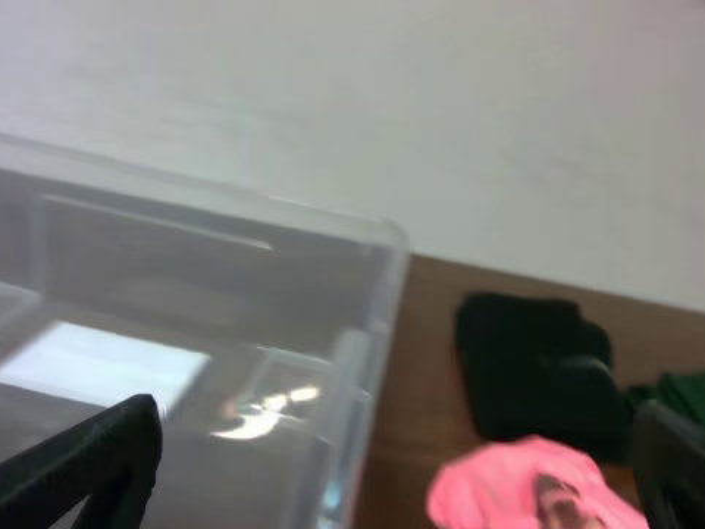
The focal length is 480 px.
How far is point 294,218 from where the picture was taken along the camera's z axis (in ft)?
1.17

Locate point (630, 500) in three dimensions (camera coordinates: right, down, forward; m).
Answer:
(0.195, 0.165, 0.315)

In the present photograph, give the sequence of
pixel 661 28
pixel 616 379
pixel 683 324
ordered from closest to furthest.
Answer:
pixel 616 379 < pixel 661 28 < pixel 683 324

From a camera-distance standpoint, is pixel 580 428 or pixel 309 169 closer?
pixel 580 428

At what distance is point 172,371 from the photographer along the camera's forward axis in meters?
0.37

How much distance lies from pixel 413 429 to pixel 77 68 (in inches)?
22.23

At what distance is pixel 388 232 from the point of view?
1.123 ft

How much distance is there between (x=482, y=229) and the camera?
59.8cm

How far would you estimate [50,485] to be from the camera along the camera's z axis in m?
0.07

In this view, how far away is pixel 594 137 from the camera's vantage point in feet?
1.74

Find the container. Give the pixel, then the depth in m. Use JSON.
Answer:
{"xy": [163, 324], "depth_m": 0.413}

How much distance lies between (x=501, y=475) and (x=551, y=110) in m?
0.41

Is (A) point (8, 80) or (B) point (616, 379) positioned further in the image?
(A) point (8, 80)

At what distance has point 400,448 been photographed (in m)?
0.33

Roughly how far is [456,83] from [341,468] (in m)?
0.47

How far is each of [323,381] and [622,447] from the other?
232 mm

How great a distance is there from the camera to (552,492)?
250 millimetres

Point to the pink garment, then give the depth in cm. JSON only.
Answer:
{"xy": [525, 492], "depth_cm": 25.7}

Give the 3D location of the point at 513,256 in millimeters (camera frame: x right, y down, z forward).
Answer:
(211, -11, 608)
